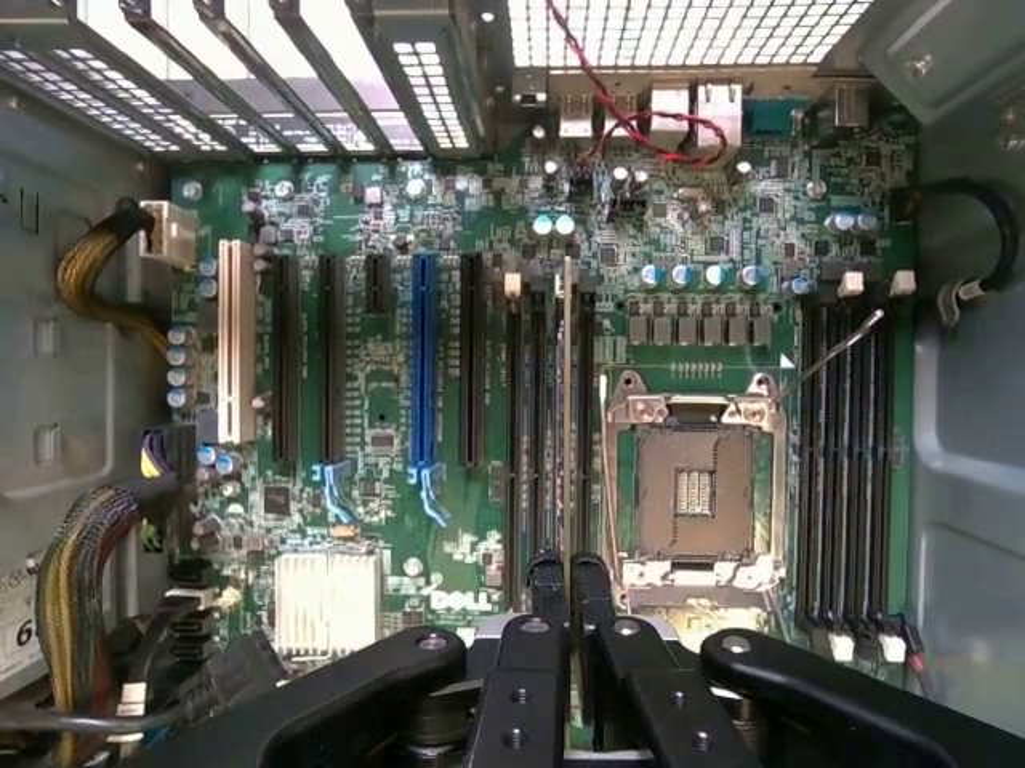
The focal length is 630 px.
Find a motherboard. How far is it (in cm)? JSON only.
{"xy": [446, 375], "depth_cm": 27.5}
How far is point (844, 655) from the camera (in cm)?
25.0
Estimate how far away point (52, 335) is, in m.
0.221
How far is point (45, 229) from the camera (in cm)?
22.0
